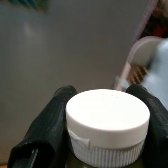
Input: Depth order question: does pixel <149, 48> come after the white-capped bottle at <108, 121> going away from the camera?
Output: yep
Input: If I'm looking through this camera, how far away is pixel <119, 102>? Roughly is fine. Say it as you would aloud.
Output: seven centimetres
Input: Please determine how far apart the white-capped bottle at <108, 121> and pixel <89, 97> are. Roughly is fine. Say it as you would aloud.
Output: two centimetres
Input: What distance separates pixel <109, 85> from the camera? Roughly is fine. Say it as you would aloud.
Output: forty-four centimetres
